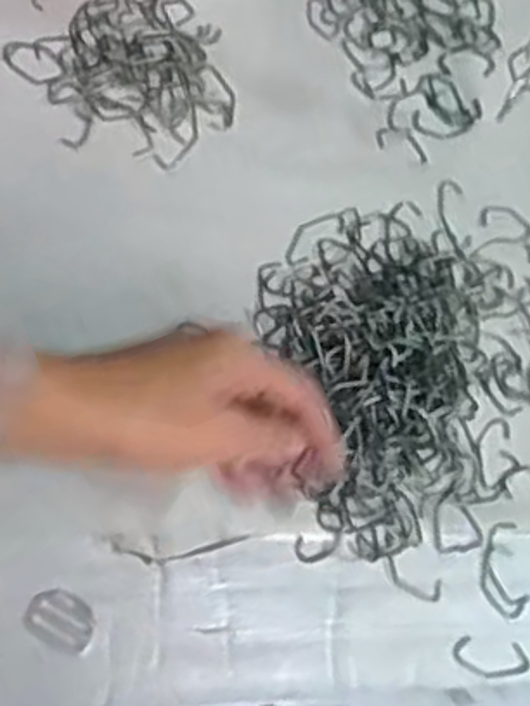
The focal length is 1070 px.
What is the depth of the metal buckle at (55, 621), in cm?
52.0
